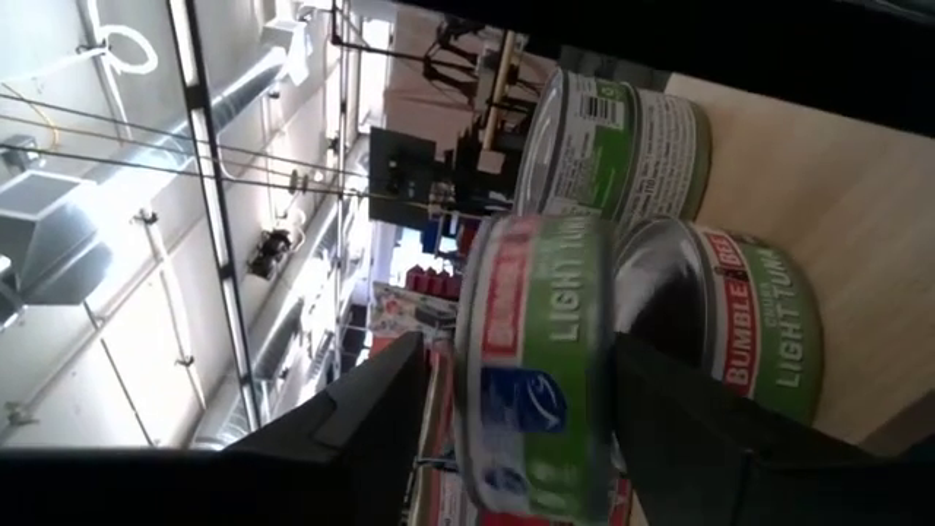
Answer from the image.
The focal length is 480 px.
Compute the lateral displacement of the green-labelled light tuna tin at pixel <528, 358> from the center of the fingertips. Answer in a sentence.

I need to move sideways to line up with the green-labelled light tuna tin at pixel <528, 358>, and the move is 0.1 centimeters to the right.

